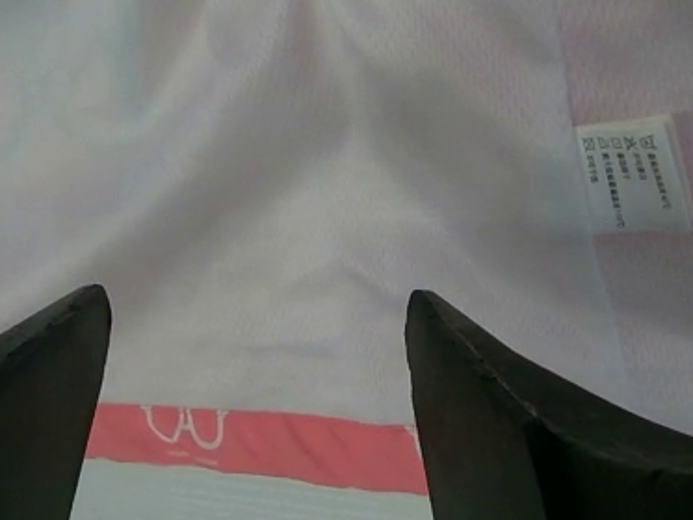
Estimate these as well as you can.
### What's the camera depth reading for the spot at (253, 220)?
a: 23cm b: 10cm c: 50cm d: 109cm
a

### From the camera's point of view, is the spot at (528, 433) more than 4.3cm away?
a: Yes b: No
a

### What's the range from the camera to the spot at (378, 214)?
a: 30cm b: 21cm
b

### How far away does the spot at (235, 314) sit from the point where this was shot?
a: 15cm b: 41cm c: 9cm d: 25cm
d

